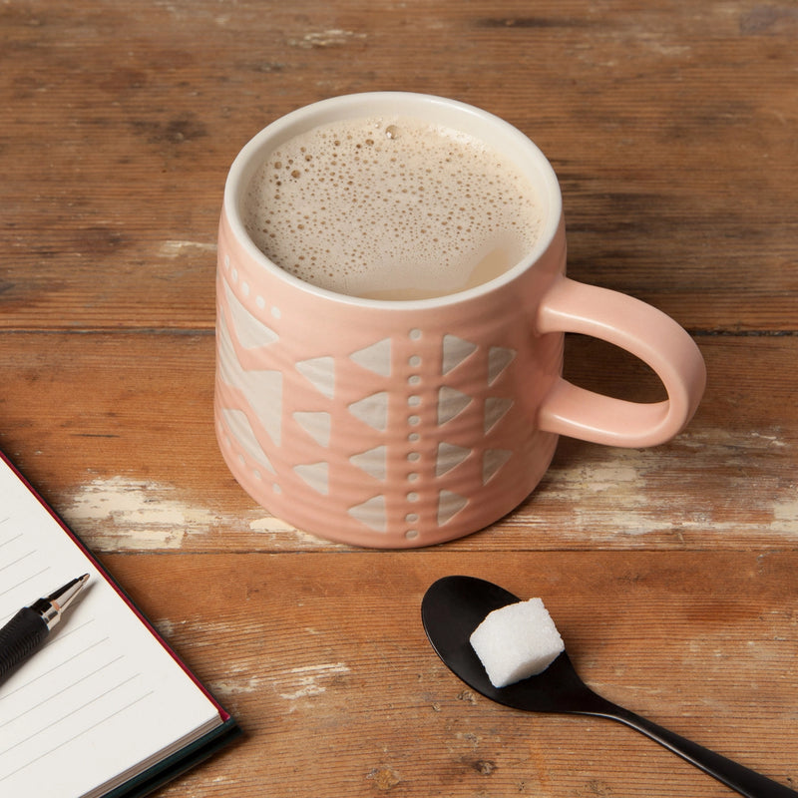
[request] please estimate depth for the milk foam
Answer in centimeters.
[reply] Estimated at 46 centimeters.
[request] Is the white sugar cube seen at <517, 641> nearer than 18 centimeters to the camera or not? Answer yes or no.
[reply] No.
[request] Now determine: point <774, 155> or the mug handle seen at <636, 341>, which is farther from the camera?
[reply] Point <774, 155> lies farther out.
[request] Along the viewing direction, how far away is the stoneware mug seen at <418, 367> (centimeters)?
[reply] 42 centimeters.
[request] Point <174, 581> or point <60, 215>, farther from camera?
[reply] Point <60, 215> is more distant.
